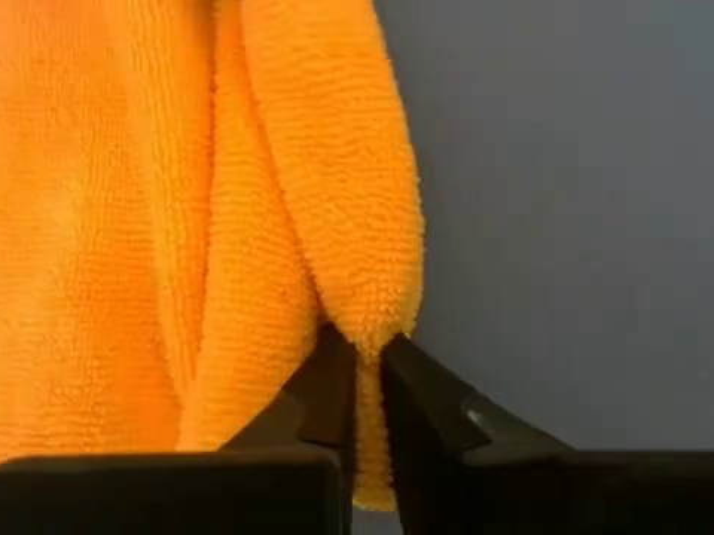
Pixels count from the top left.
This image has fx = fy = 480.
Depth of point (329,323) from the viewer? around 10.2cm
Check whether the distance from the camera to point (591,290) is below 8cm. no
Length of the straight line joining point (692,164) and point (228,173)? around 9.5cm
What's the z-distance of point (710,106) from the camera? around 10.1cm
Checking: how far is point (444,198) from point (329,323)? around 3.5cm
